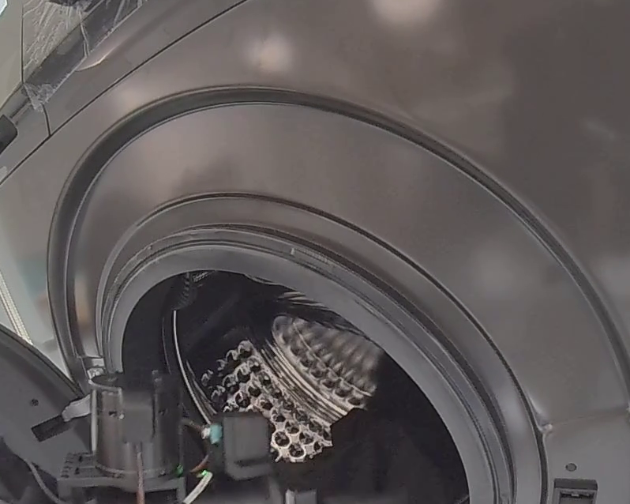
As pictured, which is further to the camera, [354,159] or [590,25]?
[354,159]

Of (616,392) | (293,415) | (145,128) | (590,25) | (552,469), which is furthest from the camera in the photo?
(293,415)

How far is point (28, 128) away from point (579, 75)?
0.317 metres

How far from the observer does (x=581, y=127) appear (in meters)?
0.116

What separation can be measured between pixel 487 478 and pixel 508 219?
12.8 cm

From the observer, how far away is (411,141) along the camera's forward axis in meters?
0.147

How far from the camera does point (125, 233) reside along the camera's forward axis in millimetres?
257

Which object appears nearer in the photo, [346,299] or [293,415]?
[346,299]

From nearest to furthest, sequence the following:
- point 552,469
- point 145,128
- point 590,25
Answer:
1. point 590,25
2. point 552,469
3. point 145,128

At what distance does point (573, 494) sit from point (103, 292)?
0.332 meters

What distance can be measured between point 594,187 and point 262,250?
141 millimetres

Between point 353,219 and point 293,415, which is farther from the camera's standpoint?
point 293,415

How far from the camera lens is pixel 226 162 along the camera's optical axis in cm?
19.5

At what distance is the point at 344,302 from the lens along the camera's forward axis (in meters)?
0.180

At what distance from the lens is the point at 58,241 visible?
0.287 meters

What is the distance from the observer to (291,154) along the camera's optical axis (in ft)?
0.576

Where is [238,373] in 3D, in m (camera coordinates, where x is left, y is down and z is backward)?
(0.112, 0.174, -0.572)

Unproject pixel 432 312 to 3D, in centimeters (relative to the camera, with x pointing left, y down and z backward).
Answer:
(-5.0, 2.5, -16.9)

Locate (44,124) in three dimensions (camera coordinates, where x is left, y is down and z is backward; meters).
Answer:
(0.178, -0.090, -0.243)

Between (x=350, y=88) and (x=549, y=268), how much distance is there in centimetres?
9.8

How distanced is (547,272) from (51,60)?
27.8 cm

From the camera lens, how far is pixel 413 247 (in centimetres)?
16.3

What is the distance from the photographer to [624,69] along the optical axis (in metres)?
0.104
